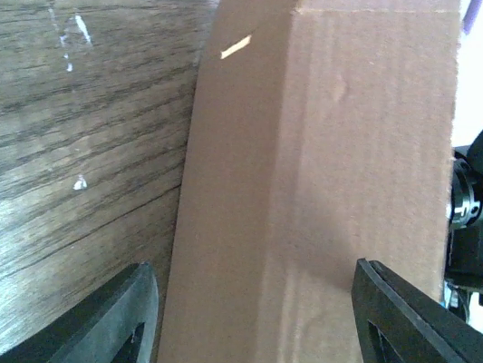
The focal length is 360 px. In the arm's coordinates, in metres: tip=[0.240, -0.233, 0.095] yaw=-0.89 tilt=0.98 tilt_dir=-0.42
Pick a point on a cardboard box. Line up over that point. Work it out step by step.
Cardboard box: at (318, 165)
Where the gripper would land: (85, 230)
Error right in the picture ≈ 0.026 m
Error up in the picture ≈ 0.029 m
Picture right, in the arm's axes = (cos(yaw), sin(yaw)) = (cos(-0.89), sin(-0.89)) = (0.629, -0.777)
Picture up, in the arm's axes = (-sin(yaw), cos(yaw)) = (0.777, 0.629)
Move = error right * picture right + error up * picture up = 0.026 * (0.629, -0.777) + 0.029 * (0.777, 0.629) = (0.039, -0.002) m
Target = tip + move = (0.240, -0.233) + (0.039, -0.002) = (0.279, -0.235) m
Distance to move = sqrt(0.039^2 + (-0.002)^2) = 0.039 m
Lined up already (within 0.02 m)? 0.039 >= 0.02, so no
